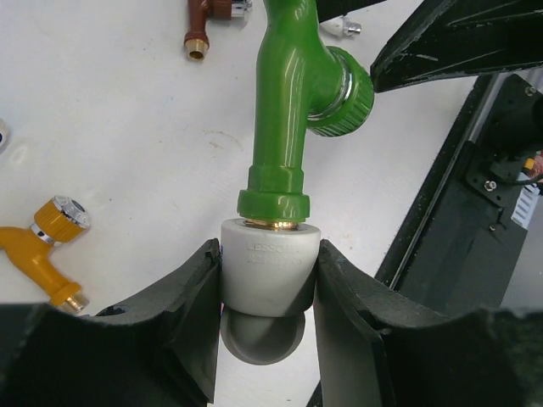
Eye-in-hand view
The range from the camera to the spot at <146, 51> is 36.1 cm.
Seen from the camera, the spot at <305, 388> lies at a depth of 34.3 cm.
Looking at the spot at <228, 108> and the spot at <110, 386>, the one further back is the spot at <228, 108>.
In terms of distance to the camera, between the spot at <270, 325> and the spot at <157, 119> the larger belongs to the spot at <157, 119>.
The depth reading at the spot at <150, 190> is 33.8 cm.
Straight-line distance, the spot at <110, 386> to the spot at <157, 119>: 33.9 cm.
